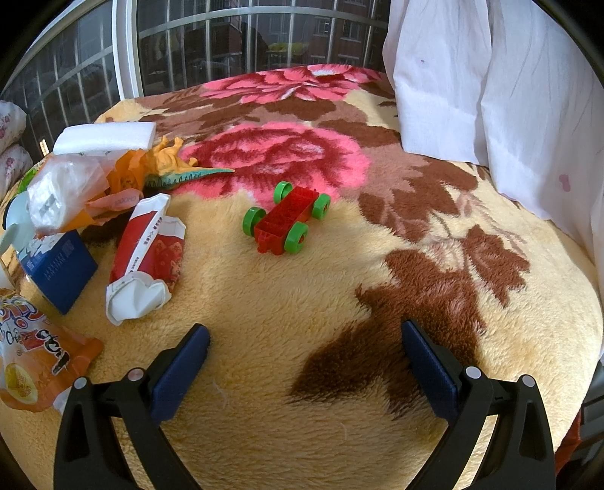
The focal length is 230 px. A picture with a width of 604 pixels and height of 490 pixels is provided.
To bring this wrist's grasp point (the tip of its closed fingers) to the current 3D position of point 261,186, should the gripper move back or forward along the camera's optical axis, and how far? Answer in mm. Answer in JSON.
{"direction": "forward", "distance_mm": 56}

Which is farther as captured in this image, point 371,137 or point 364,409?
point 371,137

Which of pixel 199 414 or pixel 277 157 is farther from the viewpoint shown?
pixel 277 157

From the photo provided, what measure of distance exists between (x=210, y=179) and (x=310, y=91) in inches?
11.63

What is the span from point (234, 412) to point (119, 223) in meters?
0.187

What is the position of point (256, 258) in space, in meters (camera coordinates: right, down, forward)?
(-0.030, -0.002, 0.140)

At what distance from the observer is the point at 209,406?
0.248ft

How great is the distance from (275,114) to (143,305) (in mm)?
302

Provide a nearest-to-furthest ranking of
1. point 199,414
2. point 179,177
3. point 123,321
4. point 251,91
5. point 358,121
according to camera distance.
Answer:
point 199,414
point 123,321
point 179,177
point 358,121
point 251,91

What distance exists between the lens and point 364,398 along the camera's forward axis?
0.255 feet

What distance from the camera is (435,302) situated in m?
0.110

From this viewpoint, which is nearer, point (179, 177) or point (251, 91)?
point (179, 177)

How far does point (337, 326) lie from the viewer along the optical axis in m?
0.103

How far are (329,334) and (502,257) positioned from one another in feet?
0.548

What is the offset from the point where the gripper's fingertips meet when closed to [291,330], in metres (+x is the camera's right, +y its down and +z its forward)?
(-0.007, -0.005, -0.027)

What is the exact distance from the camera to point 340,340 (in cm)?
9.7

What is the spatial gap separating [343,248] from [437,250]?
6.8cm

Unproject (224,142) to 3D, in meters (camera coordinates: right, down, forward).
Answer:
(-0.089, -0.133, 0.225)

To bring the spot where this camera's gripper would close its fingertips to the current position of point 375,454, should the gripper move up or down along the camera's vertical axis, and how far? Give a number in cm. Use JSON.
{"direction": "down", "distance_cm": 3.5}

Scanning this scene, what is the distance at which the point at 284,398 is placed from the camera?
80 millimetres

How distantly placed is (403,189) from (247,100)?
0.995 ft

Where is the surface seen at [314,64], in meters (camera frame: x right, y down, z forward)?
(0.027, -0.545, 0.471)

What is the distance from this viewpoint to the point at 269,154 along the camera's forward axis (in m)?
0.213

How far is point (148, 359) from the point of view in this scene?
0.087m

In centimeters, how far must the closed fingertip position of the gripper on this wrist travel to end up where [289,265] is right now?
3.6

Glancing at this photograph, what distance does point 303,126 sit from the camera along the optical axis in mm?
257

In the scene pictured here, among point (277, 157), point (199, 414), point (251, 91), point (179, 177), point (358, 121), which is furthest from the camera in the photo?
point (251, 91)
